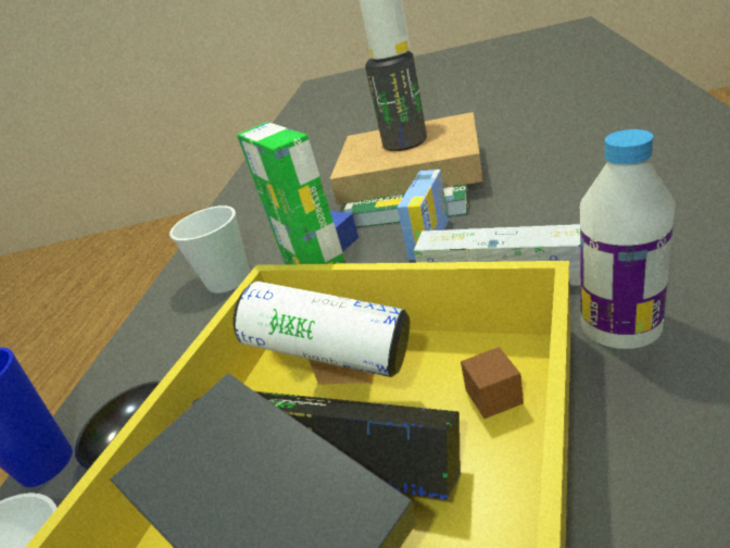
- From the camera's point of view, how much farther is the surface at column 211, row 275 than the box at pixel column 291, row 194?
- ~16.4 centimeters
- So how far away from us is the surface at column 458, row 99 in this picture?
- ~108.6 centimeters
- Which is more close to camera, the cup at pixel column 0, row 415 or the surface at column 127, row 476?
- The surface at column 127, row 476
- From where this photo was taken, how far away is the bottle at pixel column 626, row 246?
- ~38.1 centimeters
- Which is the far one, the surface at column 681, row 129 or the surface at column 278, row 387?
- The surface at column 681, row 129
